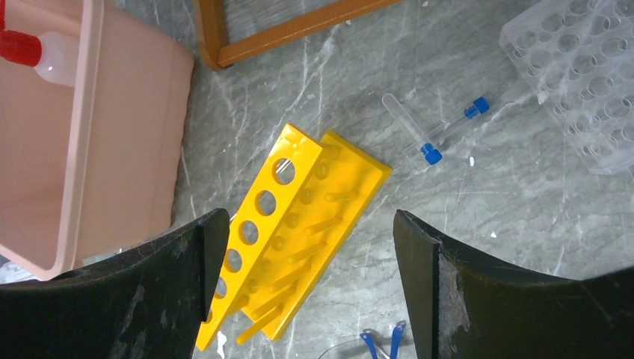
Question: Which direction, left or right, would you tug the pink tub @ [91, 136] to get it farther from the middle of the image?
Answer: left

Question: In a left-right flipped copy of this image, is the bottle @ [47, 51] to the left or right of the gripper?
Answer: right

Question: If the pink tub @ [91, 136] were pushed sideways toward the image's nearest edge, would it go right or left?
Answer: left

